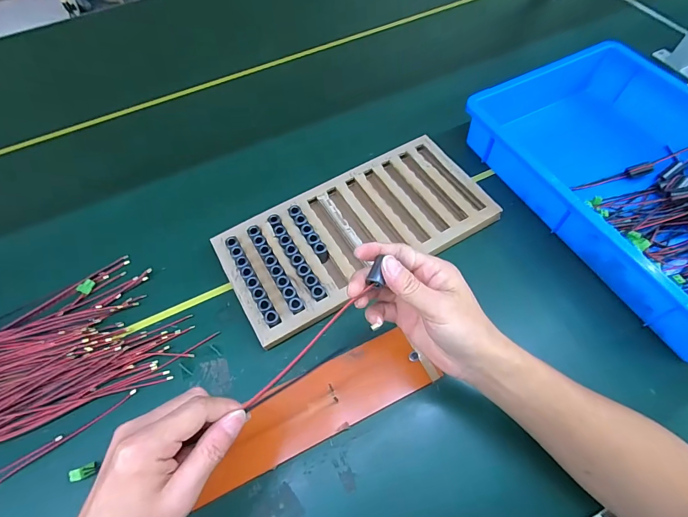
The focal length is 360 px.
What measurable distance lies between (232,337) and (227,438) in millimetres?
180

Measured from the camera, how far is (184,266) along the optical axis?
1.636ft

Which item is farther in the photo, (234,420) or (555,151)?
(555,151)

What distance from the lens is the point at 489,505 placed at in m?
0.355

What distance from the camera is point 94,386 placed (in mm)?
416

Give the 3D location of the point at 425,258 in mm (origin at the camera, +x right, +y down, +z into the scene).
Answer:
(74, 0, 332)

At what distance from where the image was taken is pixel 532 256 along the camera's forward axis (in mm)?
481

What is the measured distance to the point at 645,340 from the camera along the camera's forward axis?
0.415 m

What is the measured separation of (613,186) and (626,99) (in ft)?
0.513

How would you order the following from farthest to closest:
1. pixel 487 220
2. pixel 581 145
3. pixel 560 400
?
pixel 581 145 > pixel 487 220 > pixel 560 400

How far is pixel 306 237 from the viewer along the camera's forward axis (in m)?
0.478

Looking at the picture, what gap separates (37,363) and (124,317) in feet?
0.323

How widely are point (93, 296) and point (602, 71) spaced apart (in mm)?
815

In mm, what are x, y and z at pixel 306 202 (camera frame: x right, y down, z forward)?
(-53, -78, 511)

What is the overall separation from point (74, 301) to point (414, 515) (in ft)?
1.561

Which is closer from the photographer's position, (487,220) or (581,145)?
(487,220)

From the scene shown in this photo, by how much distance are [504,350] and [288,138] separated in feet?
1.669

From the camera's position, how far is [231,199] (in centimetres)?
56.7

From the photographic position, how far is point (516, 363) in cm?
31.2

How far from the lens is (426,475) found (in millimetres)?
374

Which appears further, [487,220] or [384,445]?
[487,220]

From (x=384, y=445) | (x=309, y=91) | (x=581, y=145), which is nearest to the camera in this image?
(x=384, y=445)

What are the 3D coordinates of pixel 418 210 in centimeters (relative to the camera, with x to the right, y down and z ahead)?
(10.2, -6.6, 49.8)
